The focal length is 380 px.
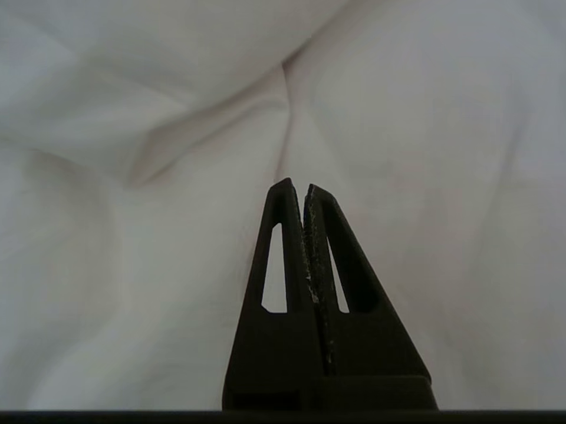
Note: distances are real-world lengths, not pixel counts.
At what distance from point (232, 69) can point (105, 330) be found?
0.142 meters

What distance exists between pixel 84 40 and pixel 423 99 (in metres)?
0.152

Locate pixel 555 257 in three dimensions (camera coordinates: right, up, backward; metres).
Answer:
(0.107, -0.018, -0.147)

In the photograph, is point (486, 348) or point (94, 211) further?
point (94, 211)

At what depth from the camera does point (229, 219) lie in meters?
0.198

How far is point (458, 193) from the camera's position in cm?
16.7

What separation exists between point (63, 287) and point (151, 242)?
0.161 ft

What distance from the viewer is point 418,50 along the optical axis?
0.185 m

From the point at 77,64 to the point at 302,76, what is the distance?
112 millimetres

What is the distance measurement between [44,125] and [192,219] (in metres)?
0.081

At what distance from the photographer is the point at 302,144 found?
0.202 m

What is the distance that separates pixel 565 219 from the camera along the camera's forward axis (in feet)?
0.485

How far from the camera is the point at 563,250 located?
146 millimetres

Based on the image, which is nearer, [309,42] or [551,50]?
[551,50]

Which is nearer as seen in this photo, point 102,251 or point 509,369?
point 509,369

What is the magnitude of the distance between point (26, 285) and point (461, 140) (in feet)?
0.732

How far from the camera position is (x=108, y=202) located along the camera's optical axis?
0.203 m

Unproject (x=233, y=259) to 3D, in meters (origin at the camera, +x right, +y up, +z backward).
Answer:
(-0.026, -0.025, -0.196)

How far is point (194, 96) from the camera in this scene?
16.9 cm

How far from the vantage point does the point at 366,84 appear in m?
0.194

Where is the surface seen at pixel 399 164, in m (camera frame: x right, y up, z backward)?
(0.056, 0.023, -0.180)
